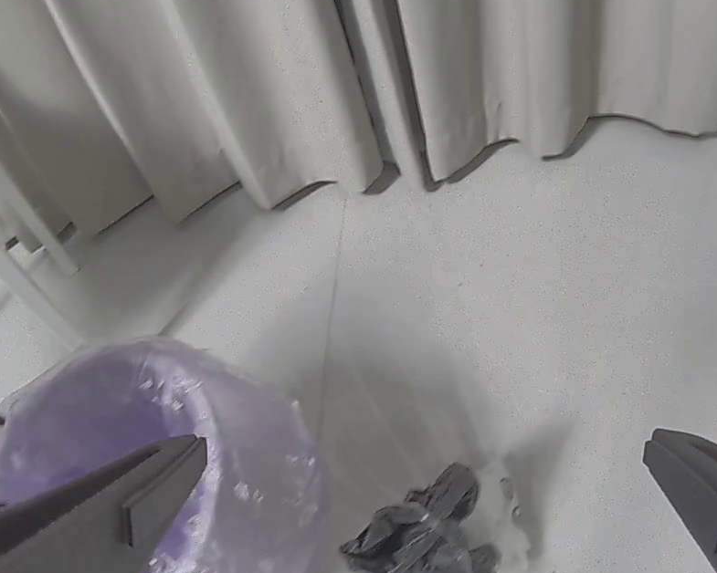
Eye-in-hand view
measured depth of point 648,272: 21.5 inches
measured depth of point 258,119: 28.4 inches
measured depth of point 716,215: 22.0 inches
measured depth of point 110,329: 30.3 inches
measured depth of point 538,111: 26.0 inches
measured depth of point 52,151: 31.5 inches
